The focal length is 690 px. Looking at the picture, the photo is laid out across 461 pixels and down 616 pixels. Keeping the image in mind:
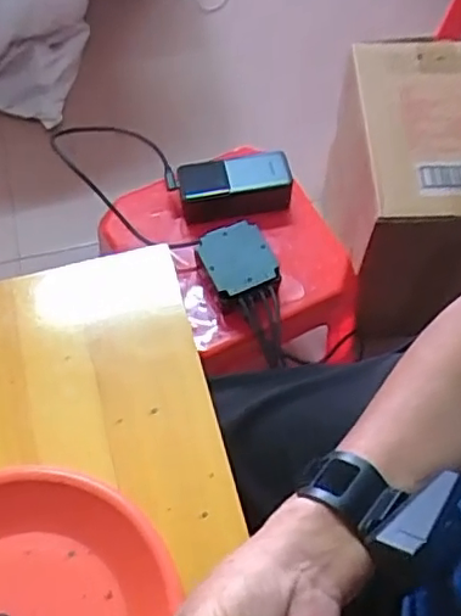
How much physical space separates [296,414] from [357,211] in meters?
0.418

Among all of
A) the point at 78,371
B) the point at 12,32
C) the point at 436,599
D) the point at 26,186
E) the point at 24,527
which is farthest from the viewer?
the point at 26,186

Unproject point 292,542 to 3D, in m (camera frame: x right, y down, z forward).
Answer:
(0.032, 0.122, 0.356)

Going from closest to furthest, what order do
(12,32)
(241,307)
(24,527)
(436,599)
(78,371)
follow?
(436,599) < (24,527) < (78,371) < (241,307) < (12,32)

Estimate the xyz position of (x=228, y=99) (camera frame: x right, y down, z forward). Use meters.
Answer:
(-0.004, -0.390, 1.313)

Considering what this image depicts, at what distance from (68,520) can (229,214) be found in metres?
0.458

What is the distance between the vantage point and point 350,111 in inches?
35.38

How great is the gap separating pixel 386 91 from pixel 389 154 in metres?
0.080

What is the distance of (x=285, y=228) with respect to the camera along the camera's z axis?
816 millimetres

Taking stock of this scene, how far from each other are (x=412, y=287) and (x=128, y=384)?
21.31 inches

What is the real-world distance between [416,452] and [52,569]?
0.239m

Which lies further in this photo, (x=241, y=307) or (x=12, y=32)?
(x=12, y=32)

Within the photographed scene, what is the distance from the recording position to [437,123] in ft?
2.700

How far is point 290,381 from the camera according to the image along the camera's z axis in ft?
1.894

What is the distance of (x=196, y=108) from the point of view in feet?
4.274

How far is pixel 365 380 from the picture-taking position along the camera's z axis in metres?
0.570

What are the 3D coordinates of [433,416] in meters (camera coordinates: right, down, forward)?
(0.120, 0.064, 0.403)

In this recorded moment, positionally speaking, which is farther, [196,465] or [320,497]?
[196,465]

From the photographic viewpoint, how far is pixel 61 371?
19.58 inches

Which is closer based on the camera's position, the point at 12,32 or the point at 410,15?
the point at 12,32

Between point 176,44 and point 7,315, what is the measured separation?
85.9 centimetres

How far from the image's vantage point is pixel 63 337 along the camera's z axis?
1.658ft

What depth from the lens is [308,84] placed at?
131.6cm
